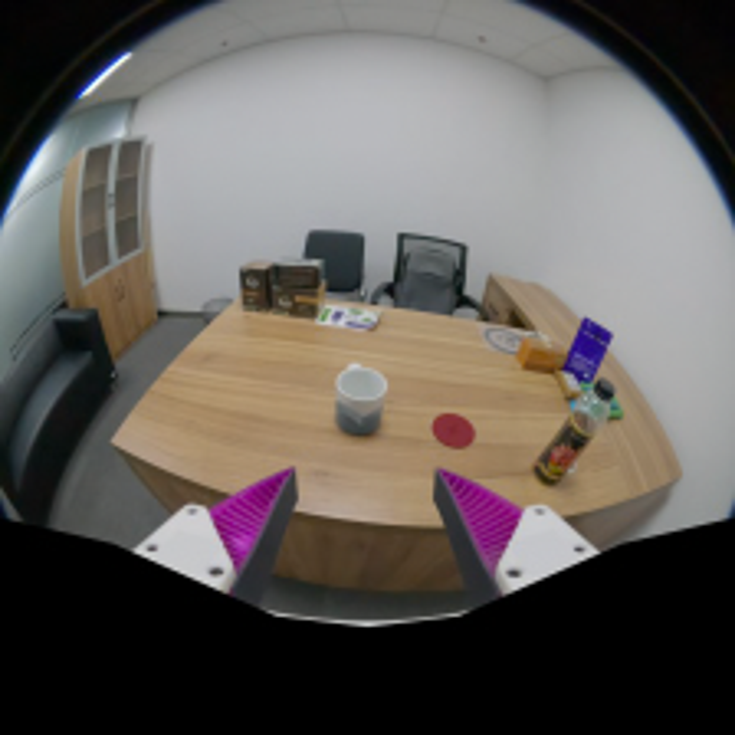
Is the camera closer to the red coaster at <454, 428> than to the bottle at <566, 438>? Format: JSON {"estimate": false}
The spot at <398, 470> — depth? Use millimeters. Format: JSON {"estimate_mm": 462}
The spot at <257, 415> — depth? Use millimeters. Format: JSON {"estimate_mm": 528}
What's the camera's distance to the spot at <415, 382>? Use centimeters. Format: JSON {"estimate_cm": 67}
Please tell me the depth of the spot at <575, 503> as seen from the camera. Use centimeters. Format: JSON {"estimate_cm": 40}
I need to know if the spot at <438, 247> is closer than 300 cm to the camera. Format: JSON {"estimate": true}
